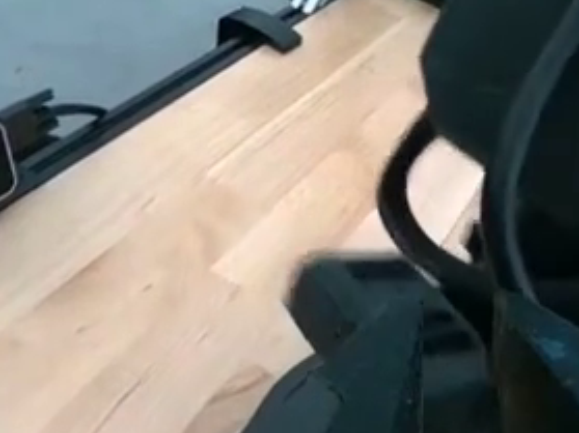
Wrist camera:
[request] camera-to-spot at (167, 133) minus camera-to-spot at (202, 407) (cm)?
[reply] 12.7cm.
[request] camera-to-spot at (339, 73) minus camera-to-spot at (424, 179) (cm)?
[reply] 7.4cm.
[request] camera-to-spot at (472, 332) minus camera-to-spot at (553, 210) (cm)?
[reply] 5.6cm.
[request] How much distance separates the camera from the spot at (254, 112) (cm)?
[reply] 45.4cm.
[request] How far is it from the spot at (167, 133) over to the spot at (339, 73) (cm)?
[reply] 14.6cm.
